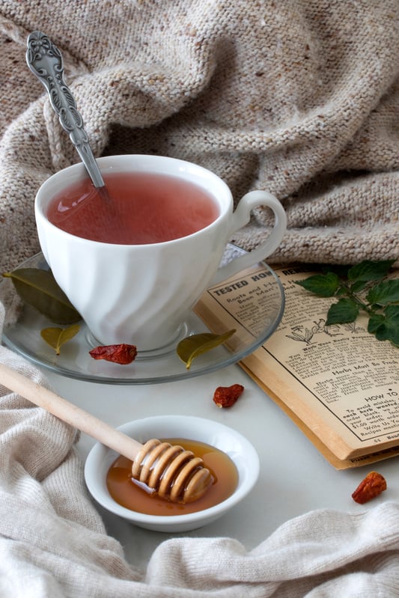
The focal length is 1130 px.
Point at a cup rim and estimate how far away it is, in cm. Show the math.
Location: (111, 165)
Endpoints: (36, 194), (229, 189)
Apparent size = √((229 − 36)² + (194 − 189)²) = 193 px
Actual size ≈ 9.9 cm
Depth = focal length × actual size ÷ apparent size = 1130 × 9.9 ÷ 193 = 58.0 cm
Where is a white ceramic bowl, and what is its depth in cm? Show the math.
Location: (176, 430)
Endpoints: (86, 480), (258, 457)
Apparent size = √((258 − 86)² + (480 − 457)²) = 174 px
Actual size ≈ 7.5 cm
Depth = focal length × actual size ÷ apparent size = 1130 × 7.5 ÷ 174 = 48.7 cm
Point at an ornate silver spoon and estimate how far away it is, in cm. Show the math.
Location: (61, 97)
Endpoints: (32, 33), (107, 194)
Apparent size = √((107 − 32)² + (194 − 33)²) = 178 px
Actual size ≈ 9.2 cm
Depth = focal length × actual size ÷ apparent size = 1130 × 9.2 ÷ 178 = 58.4 cm
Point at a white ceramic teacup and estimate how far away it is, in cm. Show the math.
Location: (147, 269)
Endpoints: (60, 283), (284, 215)
Apparent size = √((284 − 60)² + (283 − 215)²) = 234 px
Actual size ≈ 11.5 cm
Depth = focal length × actual size ÷ apparent size = 1130 × 11.5 ÷ 234 = 55.5 cm
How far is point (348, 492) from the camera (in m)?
0.504
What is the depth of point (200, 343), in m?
0.569
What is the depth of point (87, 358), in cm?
56.4
